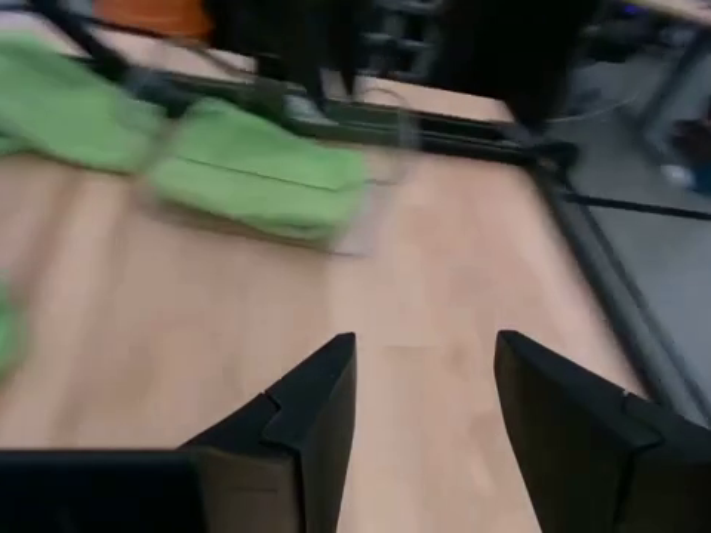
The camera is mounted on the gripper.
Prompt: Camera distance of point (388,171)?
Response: 0.60 m or so.

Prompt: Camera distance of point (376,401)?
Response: 0.39 m or so.

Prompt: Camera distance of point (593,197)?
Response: 2.34 m or so.

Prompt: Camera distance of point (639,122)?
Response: 2.88 m or so.

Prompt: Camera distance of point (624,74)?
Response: 3.30 m or so.

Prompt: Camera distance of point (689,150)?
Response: 2.74 m or so.

